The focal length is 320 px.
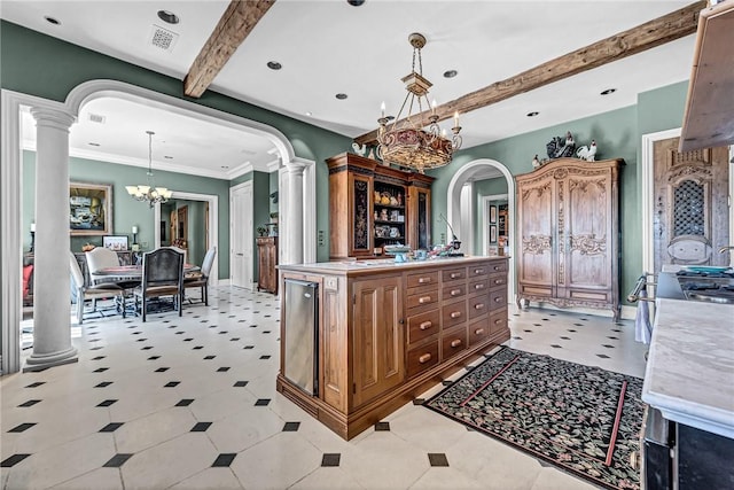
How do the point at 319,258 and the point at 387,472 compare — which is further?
the point at 319,258

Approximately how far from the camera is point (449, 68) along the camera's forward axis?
3.47 metres

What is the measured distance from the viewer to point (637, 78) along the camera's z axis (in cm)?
369

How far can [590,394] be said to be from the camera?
7.73 ft

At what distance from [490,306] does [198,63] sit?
3.88 metres

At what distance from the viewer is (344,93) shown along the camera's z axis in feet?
13.4

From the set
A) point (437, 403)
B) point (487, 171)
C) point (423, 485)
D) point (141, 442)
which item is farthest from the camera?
point (487, 171)

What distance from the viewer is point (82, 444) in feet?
6.02

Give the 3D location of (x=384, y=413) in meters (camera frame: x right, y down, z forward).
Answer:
(0.12, 1.12, 2.12)

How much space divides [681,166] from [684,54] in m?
1.24

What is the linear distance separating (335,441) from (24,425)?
200 cm

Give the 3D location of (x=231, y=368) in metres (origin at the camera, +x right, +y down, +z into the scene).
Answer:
(-1.26, 1.15, 2.94)

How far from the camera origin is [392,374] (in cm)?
221

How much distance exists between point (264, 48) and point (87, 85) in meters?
1.72

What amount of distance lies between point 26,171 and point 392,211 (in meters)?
6.69

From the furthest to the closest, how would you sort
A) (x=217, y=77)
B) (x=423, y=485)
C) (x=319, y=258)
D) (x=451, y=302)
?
(x=319, y=258) > (x=217, y=77) > (x=451, y=302) > (x=423, y=485)

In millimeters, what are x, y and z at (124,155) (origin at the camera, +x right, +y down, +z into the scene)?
(-5051, -1863, 6613)

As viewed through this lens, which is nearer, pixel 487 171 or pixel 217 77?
pixel 217 77

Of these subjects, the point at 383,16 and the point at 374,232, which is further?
the point at 374,232

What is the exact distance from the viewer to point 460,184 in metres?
6.52

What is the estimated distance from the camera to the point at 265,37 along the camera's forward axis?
9.66 feet

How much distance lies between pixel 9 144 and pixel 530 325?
19.0ft

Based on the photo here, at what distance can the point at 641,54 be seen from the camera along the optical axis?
3.21 m
